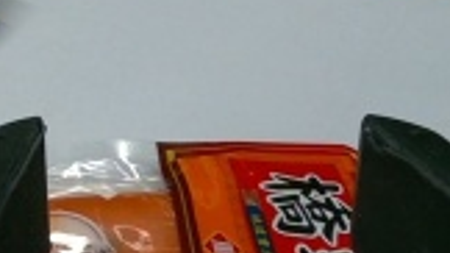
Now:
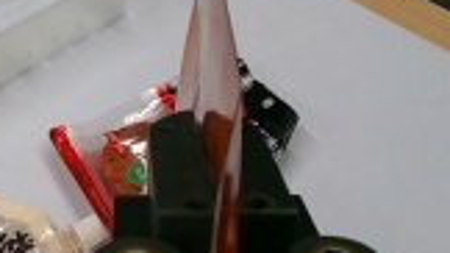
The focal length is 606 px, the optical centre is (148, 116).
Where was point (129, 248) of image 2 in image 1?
on the gripper
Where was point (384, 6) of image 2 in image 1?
out of view
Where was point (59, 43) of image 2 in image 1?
out of view
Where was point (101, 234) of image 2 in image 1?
out of view
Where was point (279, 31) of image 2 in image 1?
out of view
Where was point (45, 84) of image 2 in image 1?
out of view
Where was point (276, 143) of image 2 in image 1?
out of view
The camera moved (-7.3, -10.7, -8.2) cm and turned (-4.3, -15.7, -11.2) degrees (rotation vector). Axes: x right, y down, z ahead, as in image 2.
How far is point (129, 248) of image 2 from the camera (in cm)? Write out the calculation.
Match in image 1: it moves with the camera, so can't triangulate
Estimated depth ≈ 7.3 cm
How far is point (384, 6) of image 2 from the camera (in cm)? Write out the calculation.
Match in image 1: out of view, so can't triangulate
Estimated depth ≈ 53.4 cm
